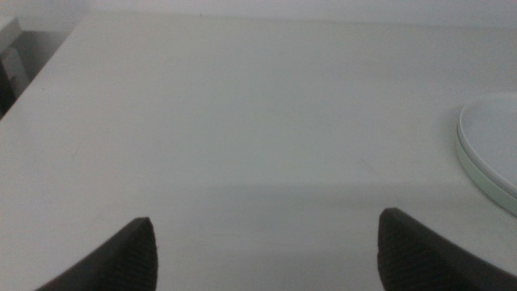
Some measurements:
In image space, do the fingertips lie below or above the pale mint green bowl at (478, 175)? The fingertips appear below the pale mint green bowl at (478, 175) in the image.
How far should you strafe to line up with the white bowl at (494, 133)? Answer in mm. My estimate is 239 millimeters right.
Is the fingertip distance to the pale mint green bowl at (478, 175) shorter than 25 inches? Yes.
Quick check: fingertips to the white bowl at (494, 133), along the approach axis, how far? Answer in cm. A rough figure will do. Roughly 25 centimeters ahead of the tips.
